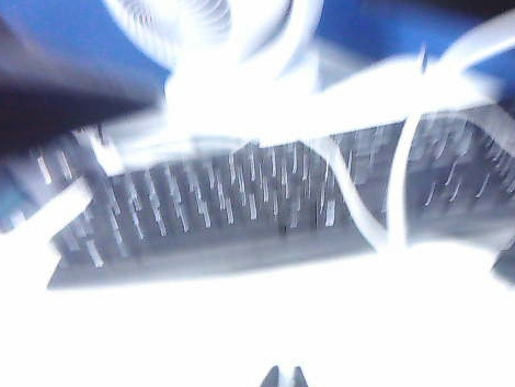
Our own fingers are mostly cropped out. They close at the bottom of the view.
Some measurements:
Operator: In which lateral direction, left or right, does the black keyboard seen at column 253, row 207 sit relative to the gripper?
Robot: Left.
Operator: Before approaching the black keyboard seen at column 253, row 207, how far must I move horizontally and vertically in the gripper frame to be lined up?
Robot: 5.6 cm left / 13.5 cm down.
